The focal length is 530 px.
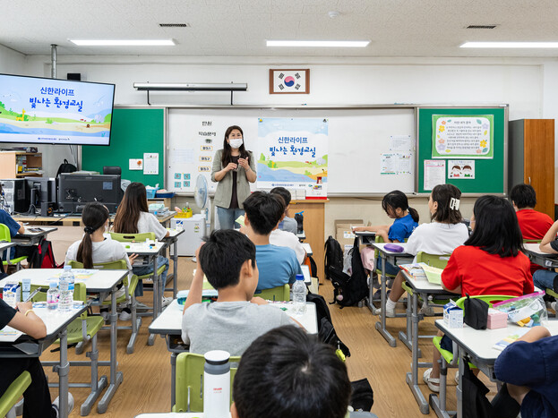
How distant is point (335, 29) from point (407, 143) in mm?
2216

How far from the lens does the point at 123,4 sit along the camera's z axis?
5140 millimetres

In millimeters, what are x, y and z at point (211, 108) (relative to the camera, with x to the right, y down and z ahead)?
(-950, -1425, 7612)

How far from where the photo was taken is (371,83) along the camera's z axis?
759cm

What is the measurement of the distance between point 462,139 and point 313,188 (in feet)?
7.25

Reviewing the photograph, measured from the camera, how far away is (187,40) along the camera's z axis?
21.9 feet

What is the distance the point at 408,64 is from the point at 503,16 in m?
2.19

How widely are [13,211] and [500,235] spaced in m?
5.47

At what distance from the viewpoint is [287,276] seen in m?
2.89

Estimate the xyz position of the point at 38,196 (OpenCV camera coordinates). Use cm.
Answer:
(-282, -15, 637)

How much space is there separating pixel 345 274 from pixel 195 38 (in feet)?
11.3

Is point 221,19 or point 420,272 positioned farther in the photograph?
point 221,19

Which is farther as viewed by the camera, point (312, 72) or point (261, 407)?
point (312, 72)

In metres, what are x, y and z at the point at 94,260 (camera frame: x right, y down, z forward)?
(-1.32, 0.37, 3.87)

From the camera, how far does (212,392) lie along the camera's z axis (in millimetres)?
1518

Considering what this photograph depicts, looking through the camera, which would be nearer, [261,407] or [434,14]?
[261,407]

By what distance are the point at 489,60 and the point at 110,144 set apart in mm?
5493

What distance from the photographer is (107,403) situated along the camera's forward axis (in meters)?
3.19

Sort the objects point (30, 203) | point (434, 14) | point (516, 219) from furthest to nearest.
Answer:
point (30, 203), point (434, 14), point (516, 219)

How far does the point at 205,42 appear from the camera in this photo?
22.2 feet

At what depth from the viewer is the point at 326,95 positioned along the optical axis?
7.57 meters

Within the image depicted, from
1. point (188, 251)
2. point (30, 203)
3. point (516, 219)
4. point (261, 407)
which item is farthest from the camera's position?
point (188, 251)

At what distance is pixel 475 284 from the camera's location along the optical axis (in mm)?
2761
